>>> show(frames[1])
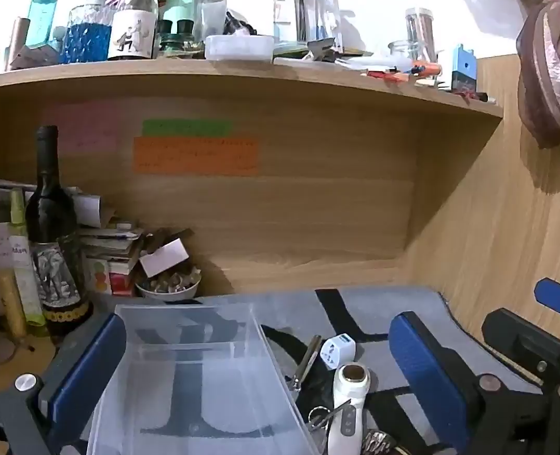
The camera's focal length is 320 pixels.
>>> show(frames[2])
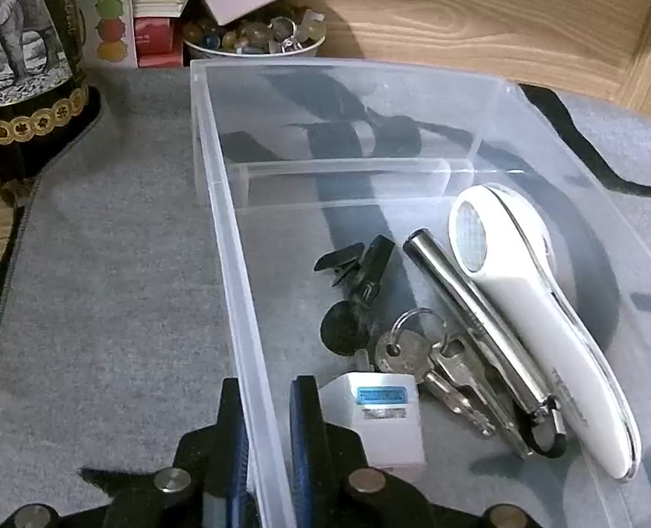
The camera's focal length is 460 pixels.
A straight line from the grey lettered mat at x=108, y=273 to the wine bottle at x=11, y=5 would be 13.5 cm long.
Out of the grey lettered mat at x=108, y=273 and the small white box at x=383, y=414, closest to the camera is the small white box.
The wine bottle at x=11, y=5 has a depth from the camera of 14.2 cm.
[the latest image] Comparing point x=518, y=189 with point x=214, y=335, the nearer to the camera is point x=214, y=335.
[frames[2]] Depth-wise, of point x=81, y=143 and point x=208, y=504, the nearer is point x=208, y=504.
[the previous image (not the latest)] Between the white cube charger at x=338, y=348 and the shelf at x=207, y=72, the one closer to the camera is the shelf.
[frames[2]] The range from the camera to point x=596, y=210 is 17.4 cm.
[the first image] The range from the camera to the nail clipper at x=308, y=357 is 38.1 cm.
